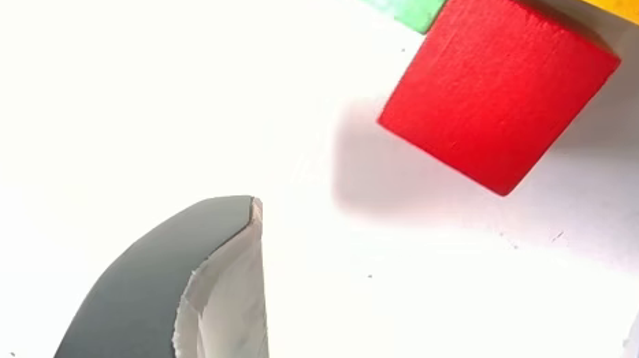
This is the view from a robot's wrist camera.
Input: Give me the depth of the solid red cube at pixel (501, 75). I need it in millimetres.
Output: approx. 127 millimetres
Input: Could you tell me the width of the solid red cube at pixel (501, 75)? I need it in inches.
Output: approx. 1.6 inches
